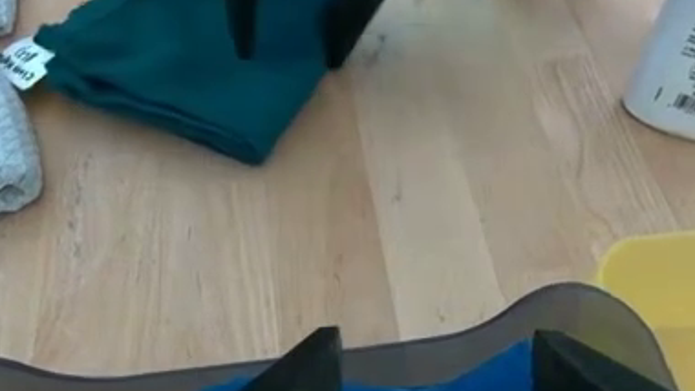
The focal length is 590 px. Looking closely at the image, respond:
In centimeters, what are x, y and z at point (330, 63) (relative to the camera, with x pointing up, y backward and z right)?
(6.9, -32.2, -0.8)

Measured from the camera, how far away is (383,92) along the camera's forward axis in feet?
1.038

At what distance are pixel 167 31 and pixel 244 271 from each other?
13.2cm

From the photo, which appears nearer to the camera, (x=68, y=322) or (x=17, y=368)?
(x=17, y=368)

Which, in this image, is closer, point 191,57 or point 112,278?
point 112,278

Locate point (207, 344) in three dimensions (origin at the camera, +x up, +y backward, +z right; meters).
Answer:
(-0.059, -0.232, -0.055)

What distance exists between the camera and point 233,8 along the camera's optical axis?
28.4cm

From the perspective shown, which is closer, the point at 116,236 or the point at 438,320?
the point at 438,320

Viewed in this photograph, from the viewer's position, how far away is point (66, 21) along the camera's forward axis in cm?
31.4

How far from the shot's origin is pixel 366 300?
24.4 centimetres

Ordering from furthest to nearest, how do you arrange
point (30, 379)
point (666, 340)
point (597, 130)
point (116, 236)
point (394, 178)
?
point (597, 130) > point (394, 178) > point (116, 236) > point (666, 340) > point (30, 379)

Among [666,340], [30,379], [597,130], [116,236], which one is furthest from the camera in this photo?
[597,130]

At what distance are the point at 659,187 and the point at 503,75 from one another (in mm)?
100

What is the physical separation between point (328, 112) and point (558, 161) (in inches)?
4.64

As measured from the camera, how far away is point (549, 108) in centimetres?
31.3

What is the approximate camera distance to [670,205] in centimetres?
27.7

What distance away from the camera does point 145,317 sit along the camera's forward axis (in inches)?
9.38

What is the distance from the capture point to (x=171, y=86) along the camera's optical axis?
0.287 metres

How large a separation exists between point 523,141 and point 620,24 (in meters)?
0.121

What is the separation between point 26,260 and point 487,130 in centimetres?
22.0

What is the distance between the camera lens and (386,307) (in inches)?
9.53

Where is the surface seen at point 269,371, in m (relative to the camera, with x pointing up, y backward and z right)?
(-0.025, -0.083, -0.011)

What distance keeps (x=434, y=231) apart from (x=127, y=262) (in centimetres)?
13.3
